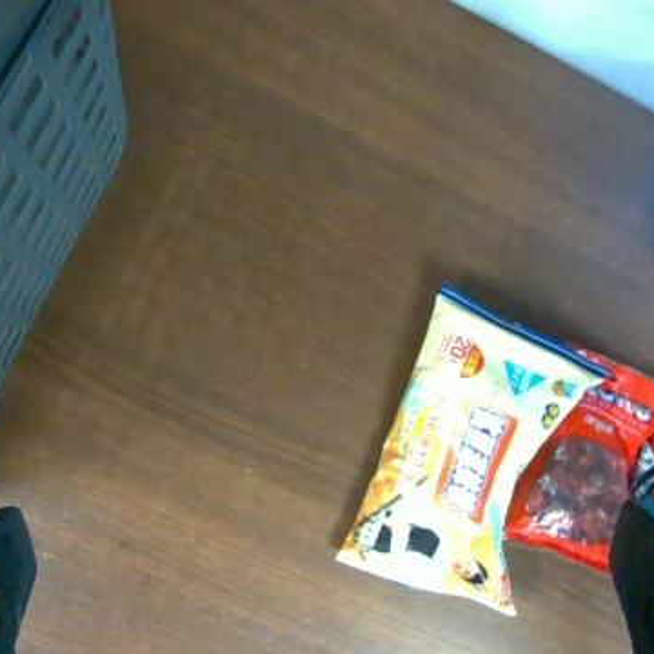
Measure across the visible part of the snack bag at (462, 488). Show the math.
Actual size: about 20.5 cm
Endpoints: (423, 590), (525, 329)
Size in the image = sqrt((525 - 423)^2 + (590 - 329)^2) = 280 px
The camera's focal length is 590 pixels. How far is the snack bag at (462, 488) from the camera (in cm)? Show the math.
Depth = focal length * actual size / size in the image = 590 * 20.5 / 280 = 43.2 cm
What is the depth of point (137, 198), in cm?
45.7
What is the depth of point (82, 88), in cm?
30.1
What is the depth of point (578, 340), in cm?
49.3
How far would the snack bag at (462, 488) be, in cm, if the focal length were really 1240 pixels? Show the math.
Depth = focal length * actual size / size in the image = 1240 * 20.5 / 280 = 90.8 cm
